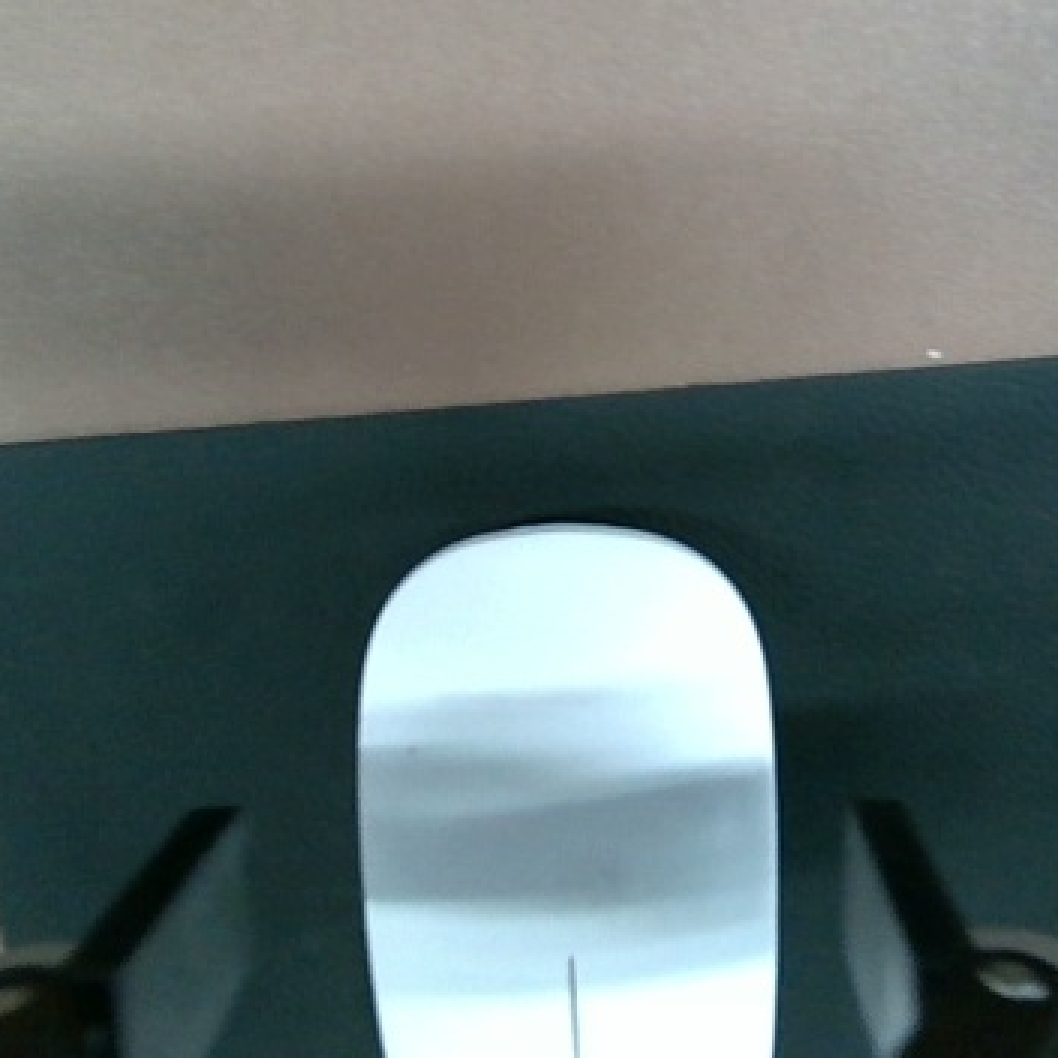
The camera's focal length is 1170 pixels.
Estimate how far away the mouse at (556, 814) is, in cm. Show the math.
True size ≈ 5.8 cm
Edges: (359, 814), (776, 814)
Size in the image = 776 - 359 = 417 px
Depth = focal length × true size / size in the image = 1170 × 5.8 / 417 = 16.3 cm
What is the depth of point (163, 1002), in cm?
12.4
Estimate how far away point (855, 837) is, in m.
0.14
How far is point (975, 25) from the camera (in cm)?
15.5
